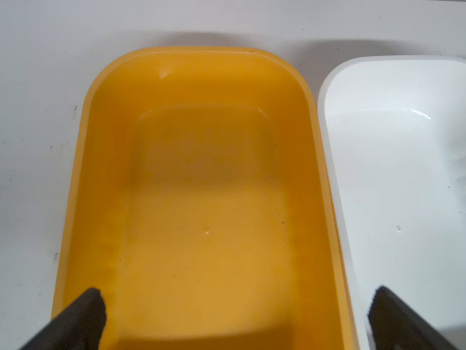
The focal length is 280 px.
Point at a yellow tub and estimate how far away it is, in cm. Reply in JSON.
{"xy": [200, 236], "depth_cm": 22.4}
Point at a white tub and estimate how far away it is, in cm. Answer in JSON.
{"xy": [455, 227], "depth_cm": 24.1}
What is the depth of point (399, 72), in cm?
23.1
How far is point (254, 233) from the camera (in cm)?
22.7
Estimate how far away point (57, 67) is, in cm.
26.9
